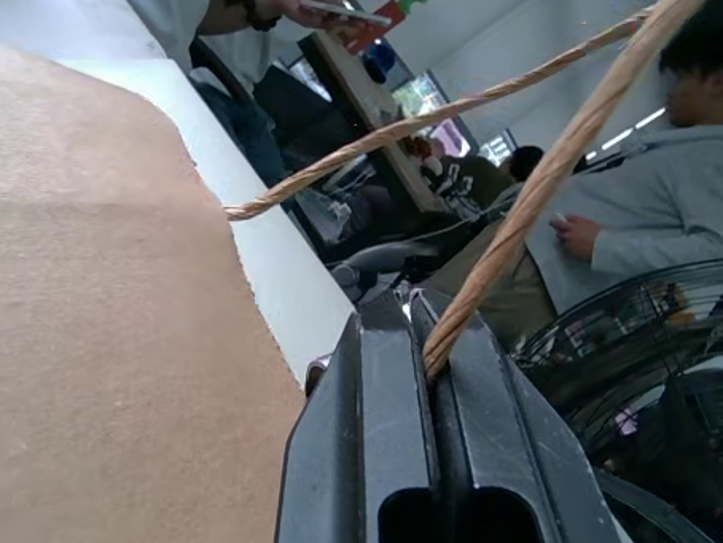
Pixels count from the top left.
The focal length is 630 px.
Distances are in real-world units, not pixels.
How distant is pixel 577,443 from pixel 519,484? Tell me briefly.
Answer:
Somewhere around 1.1 centimeters.
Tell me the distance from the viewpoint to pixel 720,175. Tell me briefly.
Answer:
That's 112.9 centimeters.
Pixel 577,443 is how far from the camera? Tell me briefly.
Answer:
It's roughly 6.8 centimeters from the lens.
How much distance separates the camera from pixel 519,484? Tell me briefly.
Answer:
It's 6.1 centimeters away.
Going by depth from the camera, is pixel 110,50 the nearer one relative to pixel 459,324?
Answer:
No.
